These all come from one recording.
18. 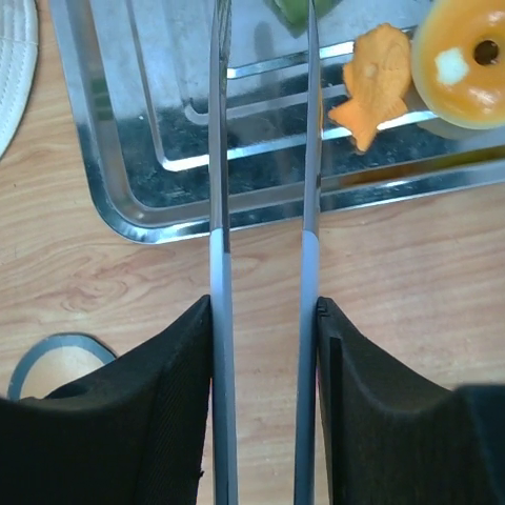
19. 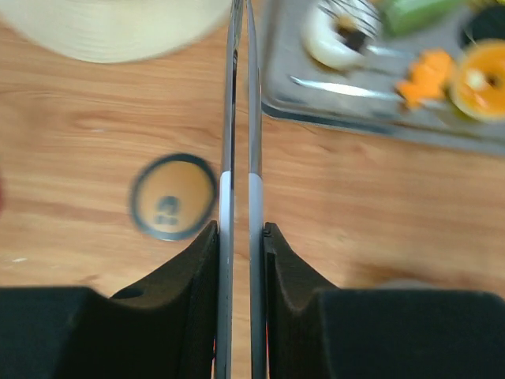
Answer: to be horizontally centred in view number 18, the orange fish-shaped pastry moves left.
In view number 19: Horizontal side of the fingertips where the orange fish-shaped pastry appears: right
